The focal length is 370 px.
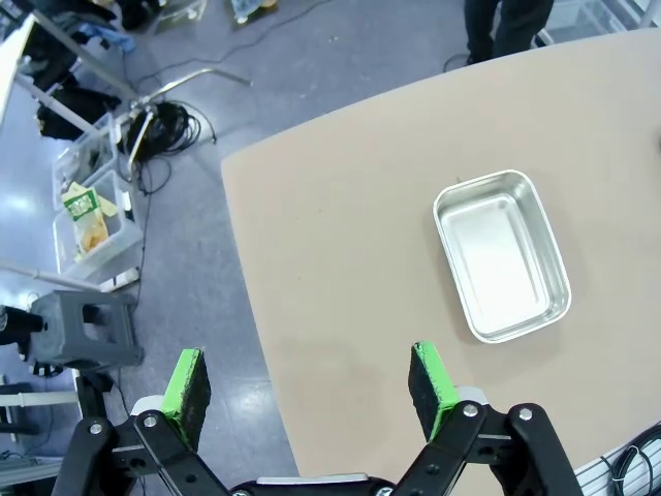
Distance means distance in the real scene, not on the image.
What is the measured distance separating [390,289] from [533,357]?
0.201 m

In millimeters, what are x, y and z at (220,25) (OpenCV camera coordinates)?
(-609, -1262, 1748)

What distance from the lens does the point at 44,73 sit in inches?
48.80

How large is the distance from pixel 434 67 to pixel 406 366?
140.1 centimetres

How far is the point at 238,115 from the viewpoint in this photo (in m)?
1.588

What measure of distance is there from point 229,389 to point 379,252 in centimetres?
111.9

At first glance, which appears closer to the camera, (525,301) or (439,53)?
(525,301)

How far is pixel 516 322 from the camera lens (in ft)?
1.350

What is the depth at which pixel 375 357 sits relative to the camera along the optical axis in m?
0.448

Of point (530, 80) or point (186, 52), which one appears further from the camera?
point (186, 52)

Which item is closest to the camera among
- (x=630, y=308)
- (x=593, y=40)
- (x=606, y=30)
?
(x=630, y=308)

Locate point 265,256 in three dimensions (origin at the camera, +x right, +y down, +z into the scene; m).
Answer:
(-0.088, 0.005, 0.506)

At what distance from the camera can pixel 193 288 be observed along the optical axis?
4.856ft

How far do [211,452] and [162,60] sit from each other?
6.612ft

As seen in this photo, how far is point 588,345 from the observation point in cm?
38.7

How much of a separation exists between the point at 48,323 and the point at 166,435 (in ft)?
4.853

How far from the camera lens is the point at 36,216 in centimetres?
189.4

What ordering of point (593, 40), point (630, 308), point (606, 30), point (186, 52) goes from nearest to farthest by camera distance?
point (630, 308)
point (593, 40)
point (606, 30)
point (186, 52)

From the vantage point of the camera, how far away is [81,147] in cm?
159.7

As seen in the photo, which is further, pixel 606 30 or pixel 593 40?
pixel 606 30

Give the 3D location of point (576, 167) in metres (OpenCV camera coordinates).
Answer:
(0.341, -0.118, 0.432)

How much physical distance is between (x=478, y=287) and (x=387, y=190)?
0.564ft

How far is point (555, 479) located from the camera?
0.066m
